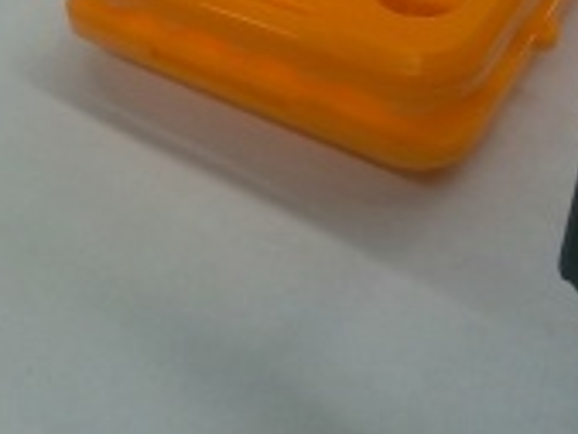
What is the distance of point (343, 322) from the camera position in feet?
0.560

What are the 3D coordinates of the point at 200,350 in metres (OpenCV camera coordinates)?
(-0.020, 0.029, 0.167)

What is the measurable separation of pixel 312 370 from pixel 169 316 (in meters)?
0.034

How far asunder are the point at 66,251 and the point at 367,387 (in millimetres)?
79

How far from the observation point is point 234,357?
166 mm

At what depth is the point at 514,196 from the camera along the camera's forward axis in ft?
0.624

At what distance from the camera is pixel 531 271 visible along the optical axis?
178 millimetres

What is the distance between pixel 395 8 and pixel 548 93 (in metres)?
0.062

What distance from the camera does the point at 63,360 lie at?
0.166m

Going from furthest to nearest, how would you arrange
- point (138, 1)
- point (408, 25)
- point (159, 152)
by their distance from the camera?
point (159, 152) → point (138, 1) → point (408, 25)

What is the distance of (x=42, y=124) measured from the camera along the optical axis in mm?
211

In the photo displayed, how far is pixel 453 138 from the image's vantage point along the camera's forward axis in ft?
0.576

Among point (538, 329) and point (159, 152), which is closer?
point (538, 329)

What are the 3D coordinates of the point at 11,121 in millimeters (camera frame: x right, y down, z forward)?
(-84, -29, 213)

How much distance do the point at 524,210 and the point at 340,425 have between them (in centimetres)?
7.0

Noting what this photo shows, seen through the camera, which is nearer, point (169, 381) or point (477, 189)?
point (169, 381)

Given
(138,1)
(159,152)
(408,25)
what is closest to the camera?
(408,25)

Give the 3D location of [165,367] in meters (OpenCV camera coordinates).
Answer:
(-0.027, 0.033, 0.165)

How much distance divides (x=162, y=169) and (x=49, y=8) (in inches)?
3.55

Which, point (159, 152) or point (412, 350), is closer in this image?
point (412, 350)

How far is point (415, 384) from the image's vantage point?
162 mm

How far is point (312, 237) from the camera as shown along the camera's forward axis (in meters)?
0.184

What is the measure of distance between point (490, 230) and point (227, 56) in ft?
0.245
